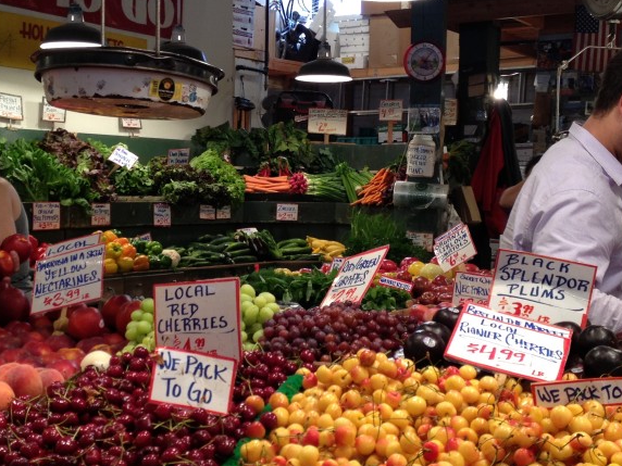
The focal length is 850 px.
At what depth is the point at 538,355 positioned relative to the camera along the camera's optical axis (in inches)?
82.7

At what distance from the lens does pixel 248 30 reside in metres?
12.3

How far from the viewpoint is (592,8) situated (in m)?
5.96

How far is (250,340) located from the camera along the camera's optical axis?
2.97 metres

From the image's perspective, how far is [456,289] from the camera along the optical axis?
10.0ft

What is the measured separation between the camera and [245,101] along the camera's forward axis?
11.6 metres

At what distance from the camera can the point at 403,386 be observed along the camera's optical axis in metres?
2.03

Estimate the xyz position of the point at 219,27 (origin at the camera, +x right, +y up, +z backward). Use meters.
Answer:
(-1.16, 2.59, -10.68)

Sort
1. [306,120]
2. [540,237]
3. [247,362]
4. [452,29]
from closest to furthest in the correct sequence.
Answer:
[247,362]
[540,237]
[452,29]
[306,120]

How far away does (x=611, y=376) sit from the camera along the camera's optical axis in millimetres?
2089

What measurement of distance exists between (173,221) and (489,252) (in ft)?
9.09

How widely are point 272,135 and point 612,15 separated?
14.7ft

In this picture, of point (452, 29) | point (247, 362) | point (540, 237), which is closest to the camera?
point (247, 362)

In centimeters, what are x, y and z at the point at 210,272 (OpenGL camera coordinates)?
(-83, -32, -694)

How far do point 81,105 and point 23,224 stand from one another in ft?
7.41

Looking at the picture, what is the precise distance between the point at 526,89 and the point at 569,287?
1139cm

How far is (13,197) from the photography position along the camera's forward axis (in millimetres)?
4344

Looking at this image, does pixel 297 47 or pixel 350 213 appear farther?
pixel 297 47

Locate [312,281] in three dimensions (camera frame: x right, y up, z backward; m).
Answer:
(0.01, -0.27, -4.74)

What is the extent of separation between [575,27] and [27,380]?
592cm

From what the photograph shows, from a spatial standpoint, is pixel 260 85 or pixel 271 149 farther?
pixel 260 85

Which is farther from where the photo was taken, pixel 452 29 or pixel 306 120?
pixel 306 120

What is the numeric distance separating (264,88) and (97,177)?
5926mm
